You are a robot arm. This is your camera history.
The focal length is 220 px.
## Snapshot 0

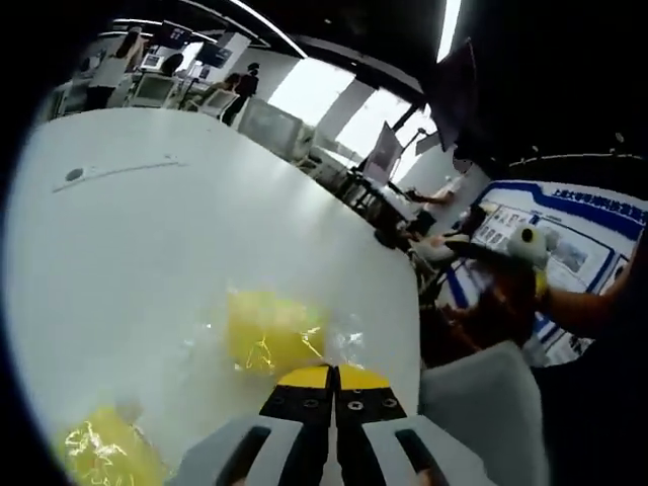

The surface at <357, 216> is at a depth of 27.4 inches.
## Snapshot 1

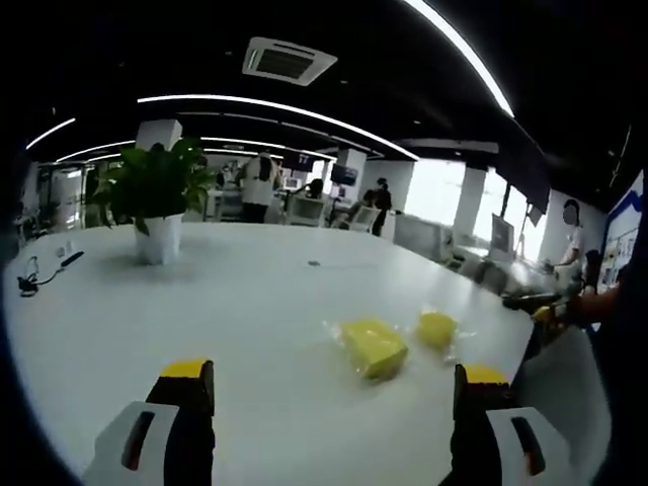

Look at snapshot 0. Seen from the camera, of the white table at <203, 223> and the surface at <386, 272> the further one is the surface at <386, 272>.
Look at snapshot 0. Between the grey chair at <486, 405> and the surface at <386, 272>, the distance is 14.0 inches.
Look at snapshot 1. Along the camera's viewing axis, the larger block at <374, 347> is 10.8 inches out.
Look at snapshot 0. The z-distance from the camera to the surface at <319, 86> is 142.2 inches.
